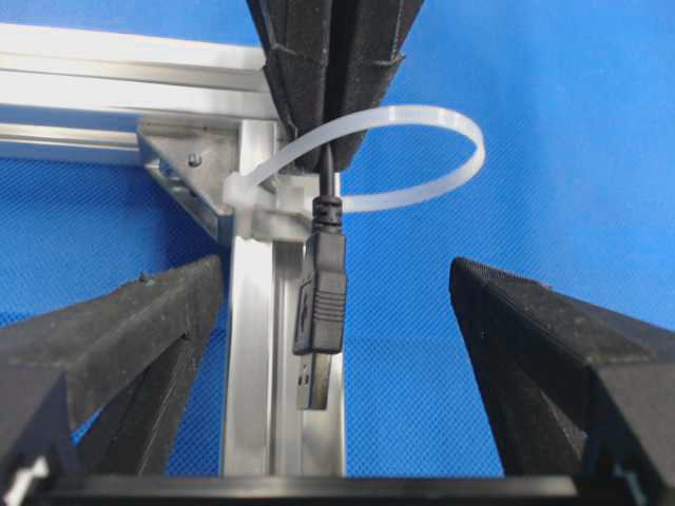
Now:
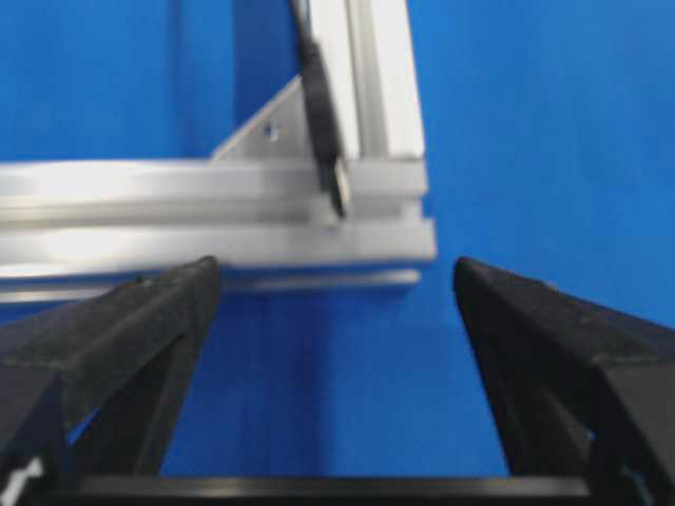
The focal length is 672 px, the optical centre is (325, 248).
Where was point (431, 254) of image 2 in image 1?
out of view
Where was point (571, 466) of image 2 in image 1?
on the gripper
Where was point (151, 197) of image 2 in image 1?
out of view
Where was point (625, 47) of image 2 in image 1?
out of view
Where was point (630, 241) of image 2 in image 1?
out of view
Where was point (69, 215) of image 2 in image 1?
out of view
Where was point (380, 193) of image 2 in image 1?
out of view
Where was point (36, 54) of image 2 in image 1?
out of view
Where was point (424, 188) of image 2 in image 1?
out of view
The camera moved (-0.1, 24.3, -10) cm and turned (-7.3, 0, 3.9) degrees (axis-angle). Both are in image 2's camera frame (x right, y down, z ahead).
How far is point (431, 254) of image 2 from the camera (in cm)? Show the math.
Match in image 1: out of view, so can't triangulate
Depth by eye ≈ 18.6 cm
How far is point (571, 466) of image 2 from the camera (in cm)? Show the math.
Match in image 1: it moves with the camera, so can't triangulate
Depth by eye ≈ 10.9 cm
